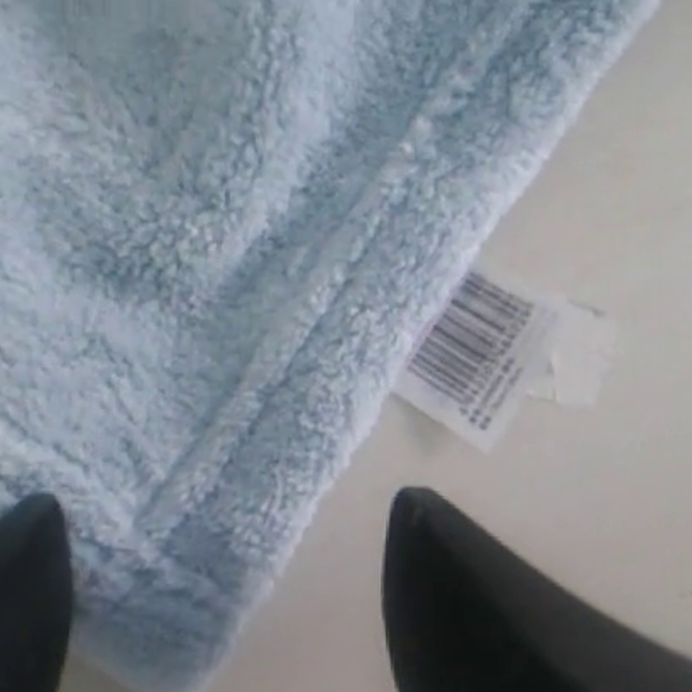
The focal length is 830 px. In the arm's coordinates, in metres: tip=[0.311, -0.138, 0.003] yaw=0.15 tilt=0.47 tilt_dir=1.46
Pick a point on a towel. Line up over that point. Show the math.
Towel: at (186, 220)
Going straight down, the gripper lands at: (226, 576)
Error right in the image: about -0.008 m
Error up in the image: about 0.056 m
Image right, in the arm's axes = (cos(yaw), sin(yaw)) = (cos(0.15), sin(0.15)) = (0.989, 0.149)
Image up, in the arm's axes = (-sin(yaw), cos(yaw)) = (-0.149, 0.989)
Move = error right * image right + error up * image up = -0.008 * (0.989, 0.149) + 0.056 * (-0.149, 0.989) = (-0.016, 0.054) m
Target = tip + move = (0.311, -0.138) + (-0.016, 0.054) = (0.295, -0.084) m
Length of the move = sqrt((-0.016)^2 + 0.054^2) = 0.056 m
Lined up already (within 0.02 m)? 0.056 >= 0.02, so no
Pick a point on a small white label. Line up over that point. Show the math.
Small white label: at (469, 373)
Going straight down, the gripper lands at: (226, 576)
Error right in the image: about 0.045 m
Error up in the image: about 0.034 m
Image right, in the arm's axes = (cos(yaw), sin(yaw)) = (cos(0.15), sin(0.15)) = (0.989, 0.149)
Image up, in the arm's axes = (-sin(yaw), cos(yaw)) = (-0.149, 0.989)
Move = error right * image right + error up * image up = 0.045 * (0.989, 0.149) + 0.034 * (-0.149, 0.989) = (0.039, 0.040) m
Target = tip + move = (0.311, -0.138) + (0.039, 0.040) = (0.350, -0.098) m
Length of the move = sqrt(0.039^2 + 0.040^2) = 0.056 m
Lined up already (within 0.02 m)? 0.056 >= 0.02, so no
